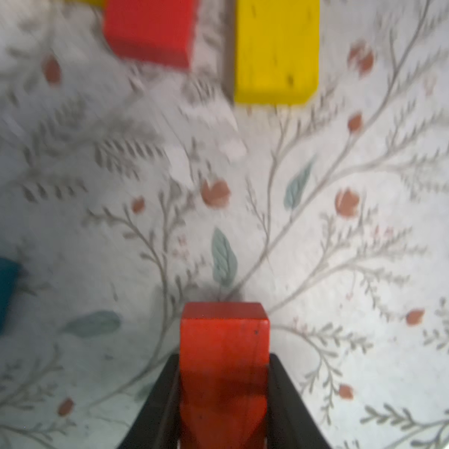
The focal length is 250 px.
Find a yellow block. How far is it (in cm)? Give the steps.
Position in the image: (277, 25)
Edge pixels: (236, 50), (318, 52)
Size in the image = √((318 − 236)² + (52 − 50)²) = 82 px
True size ≈ 2.9 cm
Distance from the camera = focal length × true size ÷ size in the image = 250 × 2.9 ÷ 82 = 8.8 cm
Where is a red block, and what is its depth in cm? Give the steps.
Position in the image: (224, 329)
Edge pixels: (180, 375), (267, 375)
Size in the image = 267 − 180 = 87 px
True size ≈ 2.7 cm
Distance from the camera = focal length × true size ÷ size in the image = 250 × 2.7 ÷ 87 = 7.8 cm
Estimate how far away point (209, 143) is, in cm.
10.4
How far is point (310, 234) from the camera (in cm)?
10.8
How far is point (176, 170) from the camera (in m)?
0.10
